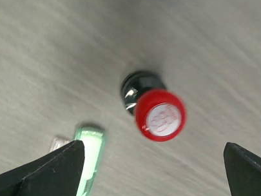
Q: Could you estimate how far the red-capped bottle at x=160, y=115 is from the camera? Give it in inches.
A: Approx. 6.5 inches
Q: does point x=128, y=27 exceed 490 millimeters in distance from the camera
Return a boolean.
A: False
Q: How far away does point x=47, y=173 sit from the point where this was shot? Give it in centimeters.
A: Approx. 10.2 centimeters
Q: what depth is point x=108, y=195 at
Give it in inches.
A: Approx. 10.3 inches
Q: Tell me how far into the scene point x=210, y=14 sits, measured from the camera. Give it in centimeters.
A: Approx. 22.8 centimeters
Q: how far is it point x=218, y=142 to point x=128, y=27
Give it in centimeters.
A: Approx. 15.3 centimeters
